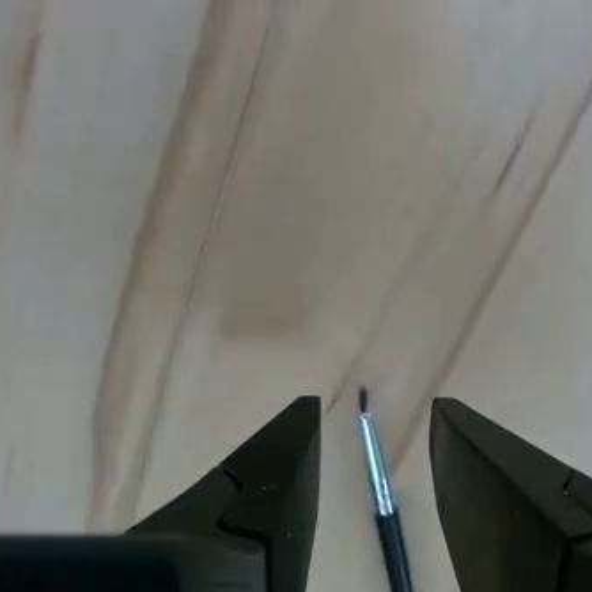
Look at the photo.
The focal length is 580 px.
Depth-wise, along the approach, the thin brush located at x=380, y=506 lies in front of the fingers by 1 in.
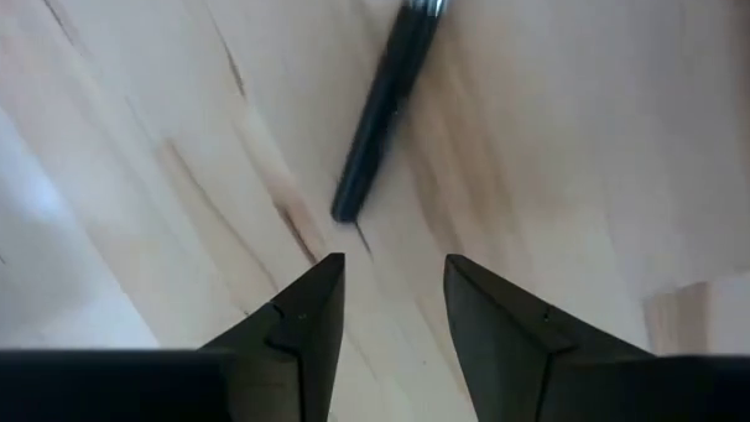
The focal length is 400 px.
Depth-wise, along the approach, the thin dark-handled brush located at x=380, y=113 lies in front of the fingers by 1 in.
